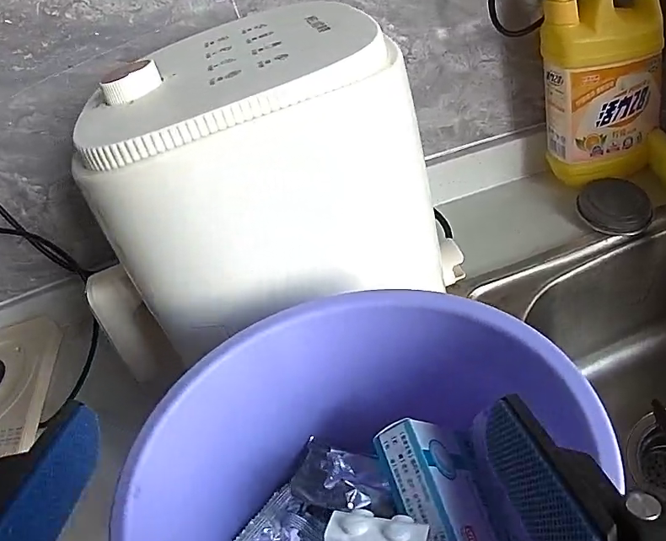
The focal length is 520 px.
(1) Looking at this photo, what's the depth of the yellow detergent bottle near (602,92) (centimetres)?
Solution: 43.0 cm.
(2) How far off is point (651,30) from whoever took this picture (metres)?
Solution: Approximately 0.400 m.
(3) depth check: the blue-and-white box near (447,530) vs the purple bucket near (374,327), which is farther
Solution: The farther one is the purple bucket.
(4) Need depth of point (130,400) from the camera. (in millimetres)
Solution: About 446 mm.
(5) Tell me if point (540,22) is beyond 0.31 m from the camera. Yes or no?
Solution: yes
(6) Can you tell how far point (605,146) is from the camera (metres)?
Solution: The depth is 0.470 m.
